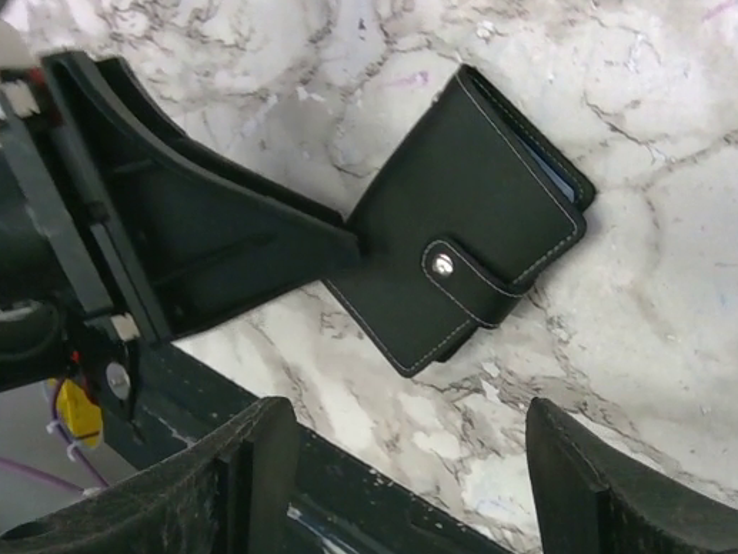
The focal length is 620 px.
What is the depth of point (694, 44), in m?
0.194
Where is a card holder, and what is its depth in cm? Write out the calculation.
Location: (466, 220)
Opposite edges: (359, 321), (540, 133)
Apparent size = √((540 - 359)² + (321 - 133)²) = 261 px
True size ≈ 11.2 cm
Distance from the camera = focal length × true size / apparent size = 620 × 11.2 / 261 = 26.6 cm
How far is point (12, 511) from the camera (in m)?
0.689
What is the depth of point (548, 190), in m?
0.223
